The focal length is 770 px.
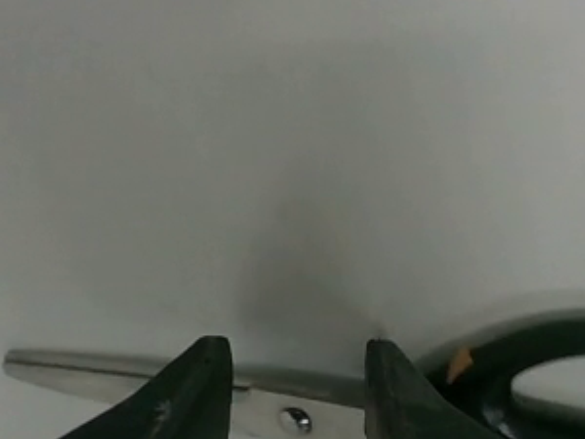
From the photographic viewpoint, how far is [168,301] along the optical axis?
0.514 feet

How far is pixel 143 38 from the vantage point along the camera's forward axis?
13.1 centimetres

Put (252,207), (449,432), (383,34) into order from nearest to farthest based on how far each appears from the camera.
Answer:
(449,432)
(383,34)
(252,207)

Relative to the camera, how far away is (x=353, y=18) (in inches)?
4.68

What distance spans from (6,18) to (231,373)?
0.248ft

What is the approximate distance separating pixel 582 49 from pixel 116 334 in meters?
0.109

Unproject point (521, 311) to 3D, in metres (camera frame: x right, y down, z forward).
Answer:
(0.041, 0.016, 0.133)

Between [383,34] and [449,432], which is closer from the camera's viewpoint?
[449,432]

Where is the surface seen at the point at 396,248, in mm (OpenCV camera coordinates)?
(19, 5, 135)

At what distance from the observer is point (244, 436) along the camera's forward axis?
168 millimetres

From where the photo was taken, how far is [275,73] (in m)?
0.127

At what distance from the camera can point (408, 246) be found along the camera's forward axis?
134 mm

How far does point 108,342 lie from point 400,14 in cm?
9.6

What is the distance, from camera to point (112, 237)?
15.3 cm

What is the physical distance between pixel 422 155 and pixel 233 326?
0.055 metres

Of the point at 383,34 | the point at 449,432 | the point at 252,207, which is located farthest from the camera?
the point at 252,207

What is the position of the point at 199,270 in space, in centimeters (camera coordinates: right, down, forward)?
(-1.8, 1.0, 15.1)

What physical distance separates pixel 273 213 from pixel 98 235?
0.038 meters

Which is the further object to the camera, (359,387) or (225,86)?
(359,387)

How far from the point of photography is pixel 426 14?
0.379ft

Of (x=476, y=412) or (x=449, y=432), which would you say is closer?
(x=449, y=432)

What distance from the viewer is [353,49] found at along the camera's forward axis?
0.121m
